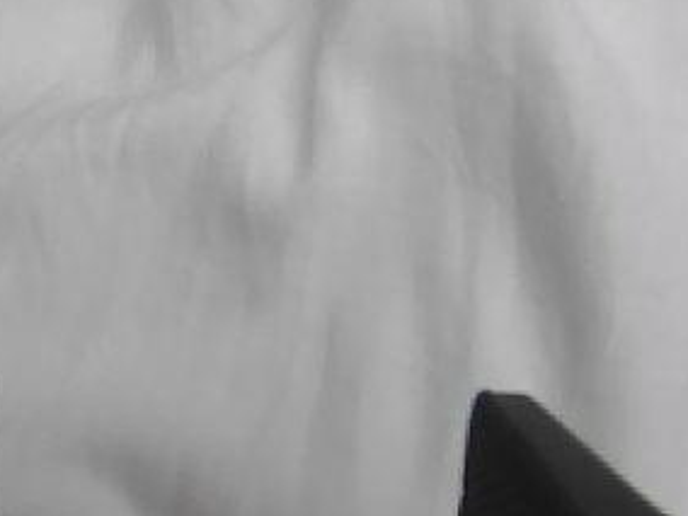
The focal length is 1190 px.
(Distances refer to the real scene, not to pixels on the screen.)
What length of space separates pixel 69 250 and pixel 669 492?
0.307 feet

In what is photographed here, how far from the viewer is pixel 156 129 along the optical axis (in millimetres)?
179

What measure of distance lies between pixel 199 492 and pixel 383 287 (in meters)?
0.042

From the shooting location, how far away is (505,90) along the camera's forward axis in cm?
16.8

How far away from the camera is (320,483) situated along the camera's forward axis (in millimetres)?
179

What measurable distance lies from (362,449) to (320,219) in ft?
0.111

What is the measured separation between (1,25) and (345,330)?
7.6 cm

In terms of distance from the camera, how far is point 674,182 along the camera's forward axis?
172 millimetres

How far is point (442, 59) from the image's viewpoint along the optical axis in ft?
0.555

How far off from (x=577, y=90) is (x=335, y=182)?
36mm

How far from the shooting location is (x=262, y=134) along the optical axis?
17.6 centimetres

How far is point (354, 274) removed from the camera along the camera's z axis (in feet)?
0.582

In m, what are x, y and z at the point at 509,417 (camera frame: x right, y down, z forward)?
(0.015, 0.015, 0.115)

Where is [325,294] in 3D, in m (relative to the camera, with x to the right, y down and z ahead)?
(-0.003, 0.005, 0.178)

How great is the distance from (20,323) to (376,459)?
0.058 m

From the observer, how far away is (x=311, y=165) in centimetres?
17.5

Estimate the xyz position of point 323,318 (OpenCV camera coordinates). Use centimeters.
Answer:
(-0.3, 0.9, 17.9)

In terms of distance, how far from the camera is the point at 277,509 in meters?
0.180
